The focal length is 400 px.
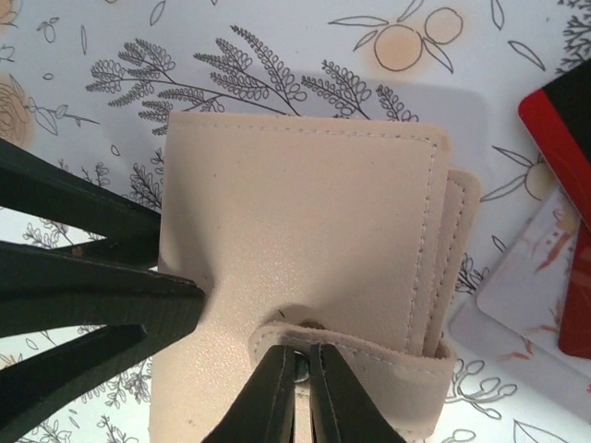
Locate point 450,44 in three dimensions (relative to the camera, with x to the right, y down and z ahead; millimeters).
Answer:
(36, -41, 92)

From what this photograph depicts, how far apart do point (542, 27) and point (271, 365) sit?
0.092 meters

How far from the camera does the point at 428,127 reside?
8.3 cm

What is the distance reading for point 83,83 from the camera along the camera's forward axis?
12.8 cm

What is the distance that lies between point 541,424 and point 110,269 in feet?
0.354

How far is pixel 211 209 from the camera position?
100 millimetres

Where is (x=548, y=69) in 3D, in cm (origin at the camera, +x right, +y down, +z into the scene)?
(5.6, -3.3, 8.6)

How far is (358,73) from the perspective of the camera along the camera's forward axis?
0.100 meters

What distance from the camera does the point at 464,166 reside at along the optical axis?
9.4 centimetres

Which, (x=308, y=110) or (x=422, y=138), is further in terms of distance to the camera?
(x=308, y=110)

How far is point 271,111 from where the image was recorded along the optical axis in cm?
10.9

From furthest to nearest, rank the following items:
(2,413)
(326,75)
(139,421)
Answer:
(139,421)
(326,75)
(2,413)

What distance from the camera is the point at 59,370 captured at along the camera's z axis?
0.087 meters

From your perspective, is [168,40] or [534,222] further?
[168,40]

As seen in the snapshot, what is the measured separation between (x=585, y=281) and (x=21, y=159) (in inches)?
5.15

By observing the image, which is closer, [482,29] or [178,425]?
[482,29]

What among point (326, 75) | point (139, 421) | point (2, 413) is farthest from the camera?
point (139, 421)

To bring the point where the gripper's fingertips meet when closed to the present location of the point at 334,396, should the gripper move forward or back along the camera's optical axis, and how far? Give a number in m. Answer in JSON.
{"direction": "back", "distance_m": 0.030}

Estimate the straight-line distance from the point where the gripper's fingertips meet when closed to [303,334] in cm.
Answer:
0.8

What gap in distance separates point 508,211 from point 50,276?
0.097 metres

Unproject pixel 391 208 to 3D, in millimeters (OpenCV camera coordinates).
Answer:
(21, -3, 86)

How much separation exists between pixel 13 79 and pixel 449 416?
0.574 feet

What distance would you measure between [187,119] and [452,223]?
0.226 feet

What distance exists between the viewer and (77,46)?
12.7 cm

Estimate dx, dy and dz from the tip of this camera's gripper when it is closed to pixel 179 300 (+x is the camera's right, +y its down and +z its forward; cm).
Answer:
(-3.1, -1.6, 0.0)

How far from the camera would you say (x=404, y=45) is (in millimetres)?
95

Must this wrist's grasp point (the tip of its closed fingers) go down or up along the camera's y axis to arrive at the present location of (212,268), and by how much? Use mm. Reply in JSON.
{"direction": "up", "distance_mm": 23}
